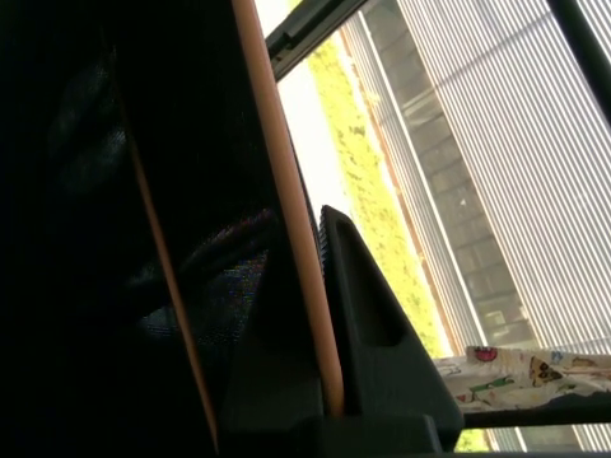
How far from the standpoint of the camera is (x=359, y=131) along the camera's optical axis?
14.623ft

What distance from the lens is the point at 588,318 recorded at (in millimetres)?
3667

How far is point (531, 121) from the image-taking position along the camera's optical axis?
11.991 ft

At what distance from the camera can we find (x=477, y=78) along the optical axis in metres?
3.863

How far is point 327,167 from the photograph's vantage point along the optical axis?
427.7cm

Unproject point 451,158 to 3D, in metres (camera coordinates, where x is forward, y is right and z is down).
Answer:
(4.126, 1.414, -0.690)

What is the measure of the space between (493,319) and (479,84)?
2.228 metres

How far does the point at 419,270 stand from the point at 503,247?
33.51 inches

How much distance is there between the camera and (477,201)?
13.281ft

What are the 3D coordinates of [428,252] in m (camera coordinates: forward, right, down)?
(4.413, 1.276, 0.247)

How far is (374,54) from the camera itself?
436.8 cm

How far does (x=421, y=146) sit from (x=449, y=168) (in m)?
0.357

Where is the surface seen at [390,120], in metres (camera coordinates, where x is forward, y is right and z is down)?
(4.407, 0.881, -1.145)

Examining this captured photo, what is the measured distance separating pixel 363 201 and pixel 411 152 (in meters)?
0.705

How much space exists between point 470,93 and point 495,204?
105.5cm

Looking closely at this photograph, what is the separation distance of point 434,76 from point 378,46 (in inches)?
27.46

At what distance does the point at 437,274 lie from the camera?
4.383 metres

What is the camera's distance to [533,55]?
3574 mm
